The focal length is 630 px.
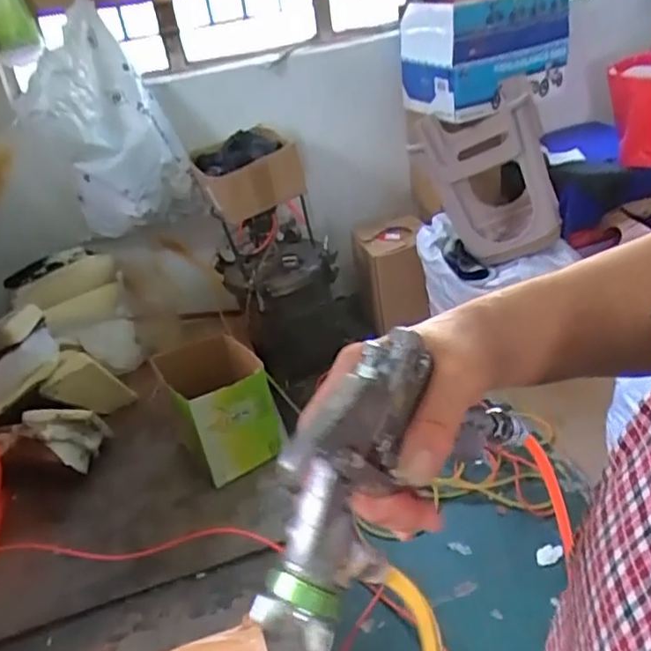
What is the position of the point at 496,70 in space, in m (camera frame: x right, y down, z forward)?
(0.520, -0.778, 1.926)

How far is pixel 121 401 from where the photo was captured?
1.79 metres

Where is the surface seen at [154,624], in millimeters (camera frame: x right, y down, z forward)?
(-361, 631, 1326)

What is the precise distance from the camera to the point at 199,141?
2.39 m

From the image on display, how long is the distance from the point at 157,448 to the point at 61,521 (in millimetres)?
307

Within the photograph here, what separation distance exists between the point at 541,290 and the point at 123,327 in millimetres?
1754

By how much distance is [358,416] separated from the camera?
26.1 centimetres

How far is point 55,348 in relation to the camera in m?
1.68

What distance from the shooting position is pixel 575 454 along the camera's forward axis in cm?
180.7

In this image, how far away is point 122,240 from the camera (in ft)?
6.14

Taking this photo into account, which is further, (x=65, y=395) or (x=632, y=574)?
(x=65, y=395)

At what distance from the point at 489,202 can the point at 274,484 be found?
43.99 inches

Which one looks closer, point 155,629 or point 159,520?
point 155,629

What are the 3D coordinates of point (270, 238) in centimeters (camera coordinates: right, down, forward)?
(-16.8, -26.8, 193.3)

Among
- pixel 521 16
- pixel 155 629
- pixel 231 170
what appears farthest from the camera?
pixel 521 16

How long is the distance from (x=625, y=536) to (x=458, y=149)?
1856mm

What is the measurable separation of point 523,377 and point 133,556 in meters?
1.23

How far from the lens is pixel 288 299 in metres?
1.89

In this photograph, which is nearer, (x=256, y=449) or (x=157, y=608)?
(x=157, y=608)

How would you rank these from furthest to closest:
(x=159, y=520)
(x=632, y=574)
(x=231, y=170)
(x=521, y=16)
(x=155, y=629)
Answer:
1. (x=521, y=16)
2. (x=231, y=170)
3. (x=159, y=520)
4. (x=155, y=629)
5. (x=632, y=574)

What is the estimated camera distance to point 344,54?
2.26m

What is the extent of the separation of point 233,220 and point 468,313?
1639 millimetres

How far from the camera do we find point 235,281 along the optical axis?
2008 mm
